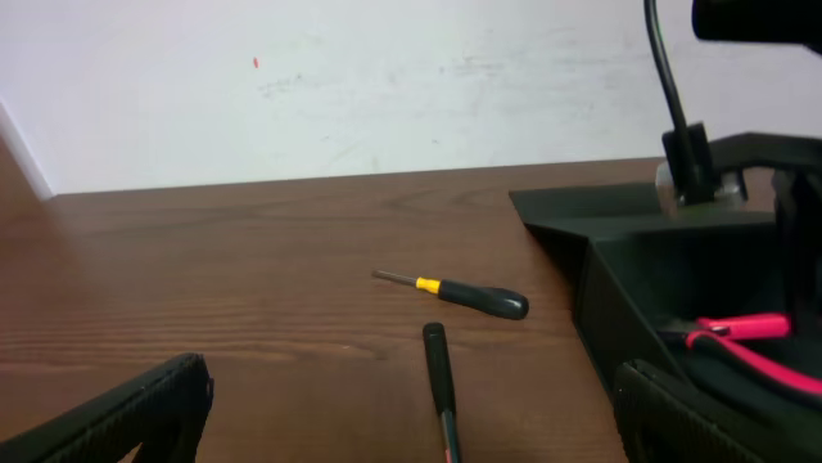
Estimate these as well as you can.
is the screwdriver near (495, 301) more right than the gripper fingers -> yes
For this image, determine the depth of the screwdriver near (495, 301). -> approx. 0.346 metres
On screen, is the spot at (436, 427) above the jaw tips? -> no
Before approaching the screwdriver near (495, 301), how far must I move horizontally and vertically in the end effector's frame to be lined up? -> right: 0.067 metres / down: 0.131 metres
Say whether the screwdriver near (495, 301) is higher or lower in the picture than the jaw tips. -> higher
